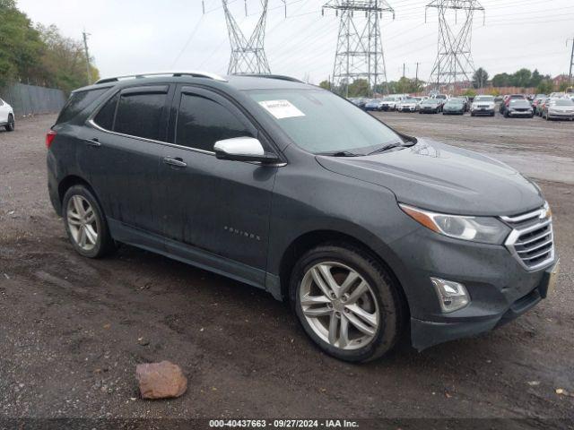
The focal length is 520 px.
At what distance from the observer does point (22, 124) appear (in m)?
29.1

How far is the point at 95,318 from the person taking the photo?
3.93m

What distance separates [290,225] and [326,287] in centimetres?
47

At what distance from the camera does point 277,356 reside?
11.2ft

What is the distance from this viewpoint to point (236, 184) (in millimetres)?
3666

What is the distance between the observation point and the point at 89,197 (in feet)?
16.2

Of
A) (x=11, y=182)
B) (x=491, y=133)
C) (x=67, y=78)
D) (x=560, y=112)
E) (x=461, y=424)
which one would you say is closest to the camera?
(x=461, y=424)

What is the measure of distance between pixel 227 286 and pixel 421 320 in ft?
6.78

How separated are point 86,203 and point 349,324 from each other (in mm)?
3025

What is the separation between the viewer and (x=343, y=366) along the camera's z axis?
130 inches

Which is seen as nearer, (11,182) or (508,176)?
(508,176)

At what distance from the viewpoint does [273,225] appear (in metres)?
3.49

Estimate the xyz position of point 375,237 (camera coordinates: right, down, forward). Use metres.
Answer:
(0.51, 0.13, 3.01)

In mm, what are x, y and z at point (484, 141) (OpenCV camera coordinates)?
(6860, -2535, 17953)

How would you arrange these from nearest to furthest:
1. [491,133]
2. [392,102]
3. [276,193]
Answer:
[276,193], [491,133], [392,102]

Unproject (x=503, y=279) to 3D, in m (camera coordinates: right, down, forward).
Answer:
(1.22, 0.37, 2.91)

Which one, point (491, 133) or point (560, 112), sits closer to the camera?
point (491, 133)

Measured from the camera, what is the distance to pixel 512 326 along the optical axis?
3877 millimetres

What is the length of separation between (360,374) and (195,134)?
2160 millimetres

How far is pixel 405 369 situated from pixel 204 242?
5.66 feet

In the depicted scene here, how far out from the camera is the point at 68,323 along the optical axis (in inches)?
151

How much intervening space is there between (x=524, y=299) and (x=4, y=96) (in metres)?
43.4

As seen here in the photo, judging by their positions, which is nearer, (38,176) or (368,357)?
(368,357)
